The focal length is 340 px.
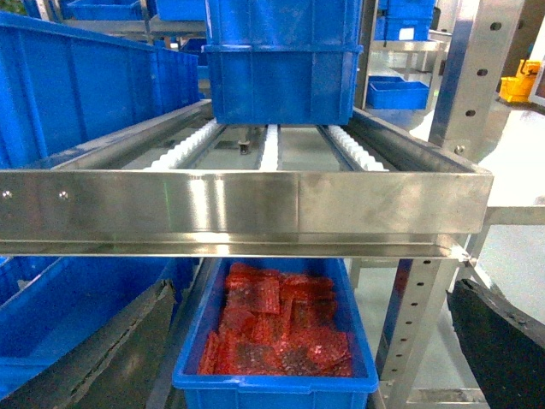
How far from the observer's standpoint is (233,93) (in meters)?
0.791

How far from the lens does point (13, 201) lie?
0.350 m

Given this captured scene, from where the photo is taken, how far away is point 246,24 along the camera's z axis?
2.405 feet

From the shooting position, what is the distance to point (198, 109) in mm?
992

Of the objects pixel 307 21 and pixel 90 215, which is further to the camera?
pixel 307 21

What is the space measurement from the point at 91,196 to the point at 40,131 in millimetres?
141

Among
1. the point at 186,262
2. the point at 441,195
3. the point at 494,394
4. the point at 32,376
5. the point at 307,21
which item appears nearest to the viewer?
the point at 494,394

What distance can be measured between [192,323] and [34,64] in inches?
20.08

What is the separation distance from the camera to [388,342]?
27.12 inches

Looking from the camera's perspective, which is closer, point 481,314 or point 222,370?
point 481,314

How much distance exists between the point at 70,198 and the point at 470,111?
1.572 feet

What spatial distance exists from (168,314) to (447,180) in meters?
0.318

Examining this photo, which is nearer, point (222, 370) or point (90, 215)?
point (90, 215)

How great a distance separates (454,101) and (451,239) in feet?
0.589

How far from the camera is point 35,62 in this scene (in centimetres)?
41.1

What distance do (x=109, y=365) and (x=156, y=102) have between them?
83.7cm

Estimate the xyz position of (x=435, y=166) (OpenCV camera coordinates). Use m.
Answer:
(0.201, -0.047, 0.419)

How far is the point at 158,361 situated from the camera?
91 millimetres

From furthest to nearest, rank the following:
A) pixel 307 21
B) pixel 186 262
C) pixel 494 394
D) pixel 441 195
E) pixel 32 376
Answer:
pixel 186 262 > pixel 307 21 > pixel 32 376 > pixel 441 195 > pixel 494 394

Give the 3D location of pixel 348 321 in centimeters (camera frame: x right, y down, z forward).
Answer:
(16.9, 26.1, 75.5)

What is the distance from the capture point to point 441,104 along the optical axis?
459mm

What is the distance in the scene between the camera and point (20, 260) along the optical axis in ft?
3.421

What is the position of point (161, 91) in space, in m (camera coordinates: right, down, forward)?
(-0.268, -0.274, 0.839)
